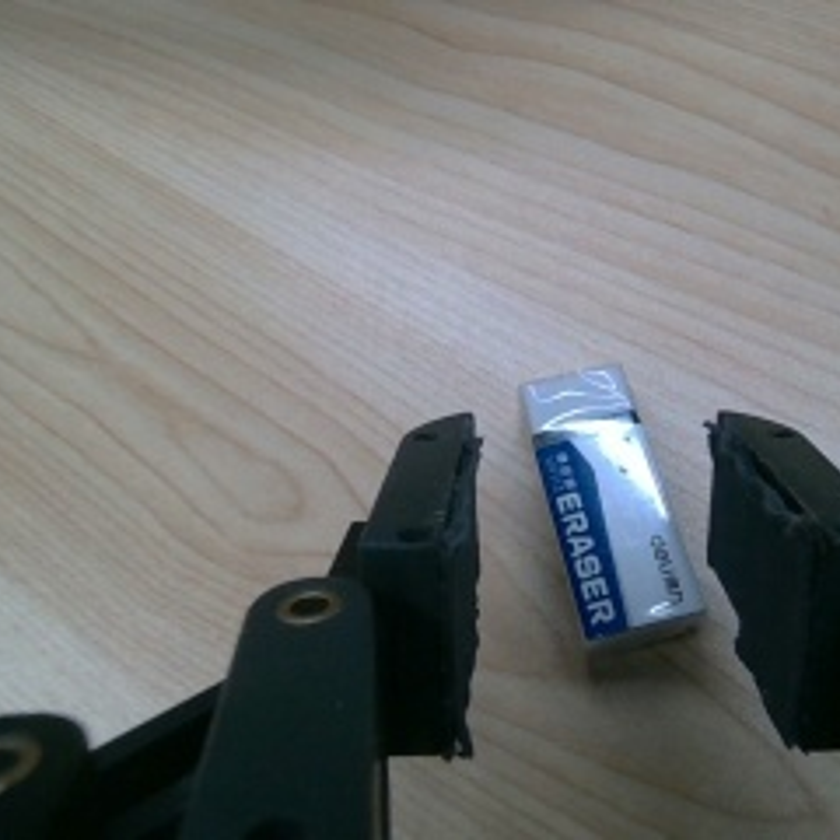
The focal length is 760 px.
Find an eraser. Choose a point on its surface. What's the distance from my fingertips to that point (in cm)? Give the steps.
Where the fingertips would meet: at (590, 464), depth ≈ 11.2 cm
Eraser: at (631, 582), depth ≈ 10.8 cm
Forward = object depth − fingertip depth = 10.8 − 11.2 = -0.4 cm
Right of the fingertips ≈ 0.5 cm
Down from the fingertips ≈ 1.7 cm
Distance = √(forward² + right² + down²) = √((-0.4)² + 0.5² + 1.7²) = 1.8 cm
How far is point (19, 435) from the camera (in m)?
0.136
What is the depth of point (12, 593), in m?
0.122
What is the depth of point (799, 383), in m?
0.135
